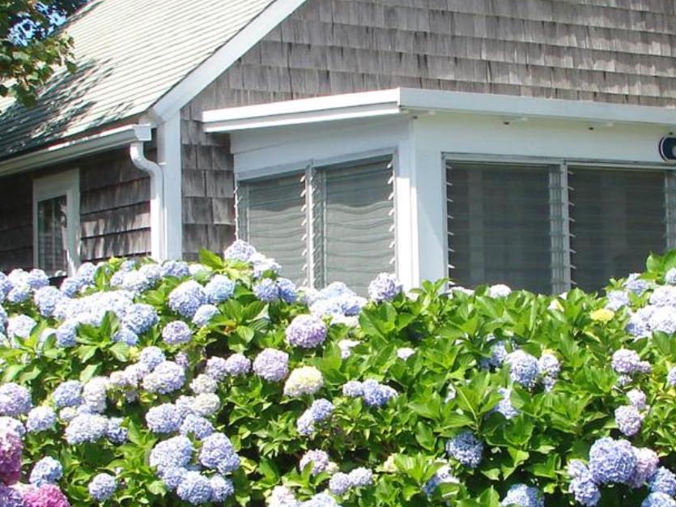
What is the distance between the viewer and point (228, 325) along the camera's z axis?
22.1 ft

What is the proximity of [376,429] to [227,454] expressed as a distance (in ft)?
2.16

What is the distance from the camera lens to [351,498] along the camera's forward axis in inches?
236

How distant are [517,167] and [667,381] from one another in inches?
153

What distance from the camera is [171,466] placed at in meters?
6.08

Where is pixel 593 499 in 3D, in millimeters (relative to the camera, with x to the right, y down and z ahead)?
(1042, 999, 5770)

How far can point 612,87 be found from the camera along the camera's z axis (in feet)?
44.6

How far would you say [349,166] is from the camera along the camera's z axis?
9968 mm

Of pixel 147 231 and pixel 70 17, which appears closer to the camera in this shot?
pixel 147 231

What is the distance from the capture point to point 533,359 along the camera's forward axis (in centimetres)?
624

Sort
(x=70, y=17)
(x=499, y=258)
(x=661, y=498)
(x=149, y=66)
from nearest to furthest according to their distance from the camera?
(x=661, y=498), (x=499, y=258), (x=149, y=66), (x=70, y=17)

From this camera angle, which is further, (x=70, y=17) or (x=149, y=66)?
(x=70, y=17)

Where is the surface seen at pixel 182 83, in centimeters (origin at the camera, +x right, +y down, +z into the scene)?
(-120, -132, 1087)

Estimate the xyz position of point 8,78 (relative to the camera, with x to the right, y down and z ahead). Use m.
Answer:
(-3.28, -1.74, 14.06)

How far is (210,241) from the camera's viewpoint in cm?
1103

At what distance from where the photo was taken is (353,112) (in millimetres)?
9428

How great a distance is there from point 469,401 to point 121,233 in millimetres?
6087

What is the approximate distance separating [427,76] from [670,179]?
8.94 feet

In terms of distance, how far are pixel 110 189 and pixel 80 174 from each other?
698mm

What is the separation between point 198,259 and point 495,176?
245 centimetres

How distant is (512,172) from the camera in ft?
32.4

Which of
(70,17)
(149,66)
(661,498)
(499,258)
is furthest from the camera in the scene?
(70,17)

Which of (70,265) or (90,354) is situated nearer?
(90,354)
